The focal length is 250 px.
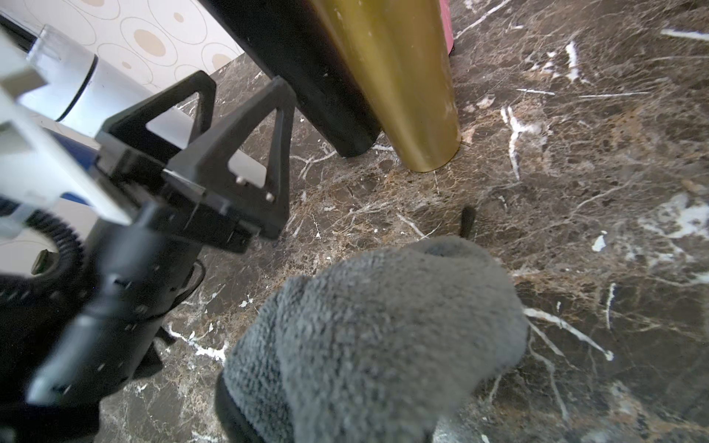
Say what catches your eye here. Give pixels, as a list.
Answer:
- grey cloth (375, 329)

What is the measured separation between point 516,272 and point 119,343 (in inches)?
10.51

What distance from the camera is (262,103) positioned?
13.7 cm

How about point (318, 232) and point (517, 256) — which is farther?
point (318, 232)

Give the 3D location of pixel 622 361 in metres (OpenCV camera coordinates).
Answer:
(0.165, 0.081, 0.150)

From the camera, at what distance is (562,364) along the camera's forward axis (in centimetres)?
16.2

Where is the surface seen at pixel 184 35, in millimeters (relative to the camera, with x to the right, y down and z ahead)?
(-374, -381, 547)

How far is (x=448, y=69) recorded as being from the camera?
174 mm

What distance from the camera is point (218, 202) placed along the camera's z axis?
130mm

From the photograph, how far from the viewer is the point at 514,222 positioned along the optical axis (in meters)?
0.200

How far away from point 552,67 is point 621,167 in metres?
0.103

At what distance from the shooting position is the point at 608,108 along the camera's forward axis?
0.631 ft

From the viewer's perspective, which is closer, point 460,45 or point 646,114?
point 646,114

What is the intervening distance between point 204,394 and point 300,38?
371 mm

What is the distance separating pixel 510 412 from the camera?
0.549 feet

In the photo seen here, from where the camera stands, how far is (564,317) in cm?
16.9

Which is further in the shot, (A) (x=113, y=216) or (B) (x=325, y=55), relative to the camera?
(B) (x=325, y=55)

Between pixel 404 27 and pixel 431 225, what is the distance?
0.149 m
